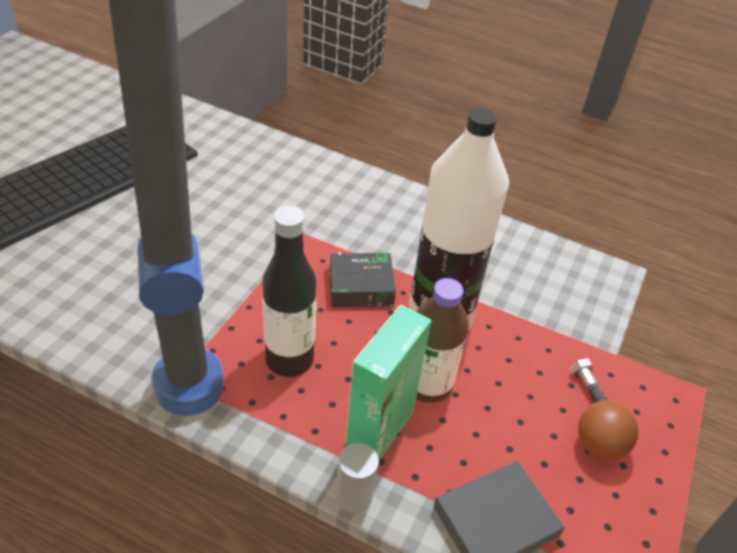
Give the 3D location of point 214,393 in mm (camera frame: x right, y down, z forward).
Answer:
(-174, 133, 833)

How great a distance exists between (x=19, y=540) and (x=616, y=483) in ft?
3.556

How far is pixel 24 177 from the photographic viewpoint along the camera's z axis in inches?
42.79

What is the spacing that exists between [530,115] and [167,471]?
1695mm

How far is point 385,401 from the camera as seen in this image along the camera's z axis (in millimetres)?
721

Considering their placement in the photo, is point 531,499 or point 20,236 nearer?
point 531,499

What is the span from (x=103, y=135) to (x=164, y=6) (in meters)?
0.716

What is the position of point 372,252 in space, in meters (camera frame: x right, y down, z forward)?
(0.006, -0.033, 1.007)

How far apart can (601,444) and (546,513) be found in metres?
0.102

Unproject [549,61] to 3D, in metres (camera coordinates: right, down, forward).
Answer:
(0.698, -0.826, 2.779)

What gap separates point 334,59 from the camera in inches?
99.71

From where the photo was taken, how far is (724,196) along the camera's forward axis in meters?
2.249

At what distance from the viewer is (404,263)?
1043 mm

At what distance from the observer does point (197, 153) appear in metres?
1.176

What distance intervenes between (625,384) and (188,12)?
1.582m

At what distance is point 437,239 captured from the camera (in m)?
0.834

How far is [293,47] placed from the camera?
2.696m

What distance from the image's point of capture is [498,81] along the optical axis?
8.670 ft

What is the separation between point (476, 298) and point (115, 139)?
64.3cm
